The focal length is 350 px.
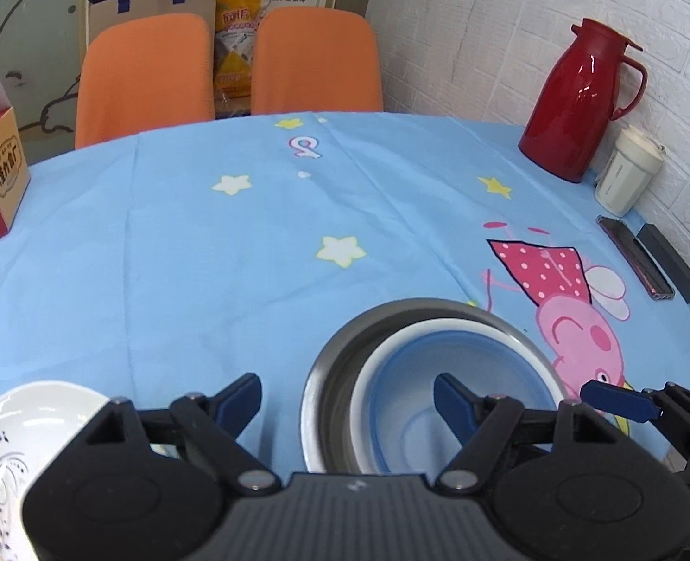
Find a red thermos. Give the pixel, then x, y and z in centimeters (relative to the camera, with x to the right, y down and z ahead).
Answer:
(576, 97), at (36.5, -29.9, 40.2)

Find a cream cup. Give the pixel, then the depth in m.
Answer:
[629, 176], 0.389 m

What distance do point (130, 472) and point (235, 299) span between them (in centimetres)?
17.7

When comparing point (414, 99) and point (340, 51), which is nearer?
point (340, 51)

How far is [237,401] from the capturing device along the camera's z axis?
114 mm

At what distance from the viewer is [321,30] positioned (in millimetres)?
749

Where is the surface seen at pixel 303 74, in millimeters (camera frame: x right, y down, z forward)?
(-115, -540, 790)

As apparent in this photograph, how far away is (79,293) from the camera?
0.203 m

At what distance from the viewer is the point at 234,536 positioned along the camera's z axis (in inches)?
1.68

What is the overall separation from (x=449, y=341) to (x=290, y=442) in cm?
9.8

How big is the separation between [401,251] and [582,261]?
0.225 metres

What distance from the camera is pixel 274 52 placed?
28.68 inches

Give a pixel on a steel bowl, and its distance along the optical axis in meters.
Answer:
(349,344), 0.155 meters

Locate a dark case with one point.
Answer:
[669, 262]

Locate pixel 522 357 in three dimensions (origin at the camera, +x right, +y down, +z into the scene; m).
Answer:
(0.091, 0.039, 0.157)

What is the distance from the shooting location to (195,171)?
1.067ft

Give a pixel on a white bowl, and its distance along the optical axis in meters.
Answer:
(446, 325), 0.163 meters

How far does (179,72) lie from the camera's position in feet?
2.079

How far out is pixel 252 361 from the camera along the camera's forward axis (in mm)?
197

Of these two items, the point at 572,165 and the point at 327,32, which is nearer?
the point at 572,165

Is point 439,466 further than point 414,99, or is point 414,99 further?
point 414,99

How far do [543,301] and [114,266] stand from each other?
1.182 ft

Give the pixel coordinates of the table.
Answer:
(210, 264)
